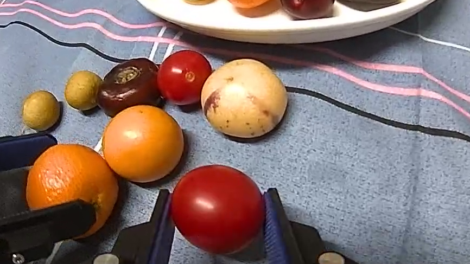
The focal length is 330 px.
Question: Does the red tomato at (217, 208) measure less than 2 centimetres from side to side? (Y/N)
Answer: N

